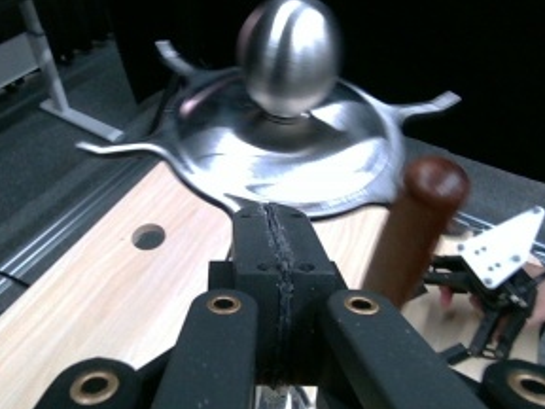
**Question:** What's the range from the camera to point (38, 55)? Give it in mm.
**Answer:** ~1654 millimetres

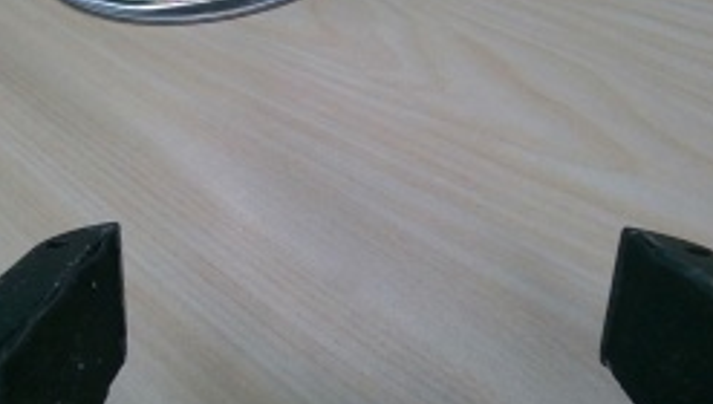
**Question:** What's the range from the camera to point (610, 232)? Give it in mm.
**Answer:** ~157 millimetres

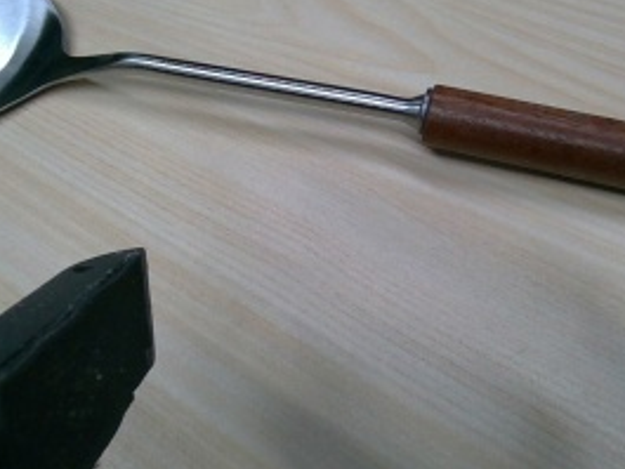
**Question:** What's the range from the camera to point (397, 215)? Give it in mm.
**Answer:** ~146 millimetres

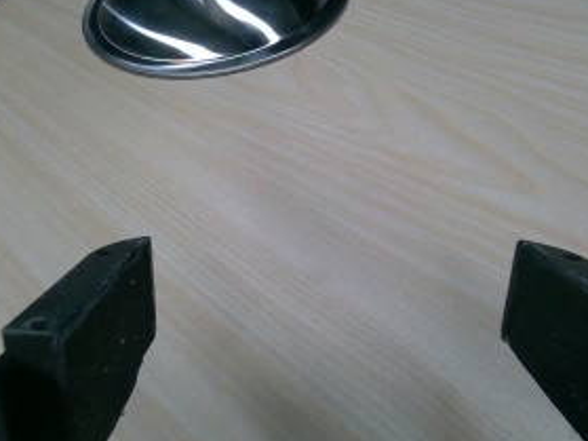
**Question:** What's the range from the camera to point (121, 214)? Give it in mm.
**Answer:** ~169 millimetres

